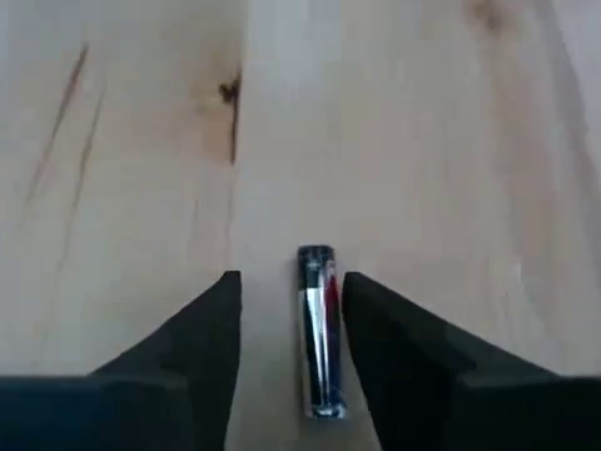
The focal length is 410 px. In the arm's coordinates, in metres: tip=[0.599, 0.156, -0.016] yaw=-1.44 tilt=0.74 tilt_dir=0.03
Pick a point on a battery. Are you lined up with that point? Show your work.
Battery: pixel (319, 328)
Spot straight below the gripper: (298, 295)
Error right in the image ≈ 0.002 m
Error up in the image ≈ -0.011 m
Image right, in the arm's axes = (cos(yaw), sin(yaw)) = (cos(-1.44), sin(-1.44)) = (0.130, -0.991)
Image up, in the arm's axes = (-sin(yaw), cos(yaw)) = (0.991, 0.130)
Move = error right × image right + error up × image up = 0.002 × (0.130, -0.991) + (-0.011) × (0.991, 0.130) = (-0.011, -0.003) m
New position = tip + move = (0.599, 0.156) + (-0.011, -0.003) = (0.588, 0.153) m
Distance to move = √((-0.011)² + (-0.003)²) = 0.011 m
Lined up (within 0.02 m)? 0.011 < 0.02, so yes
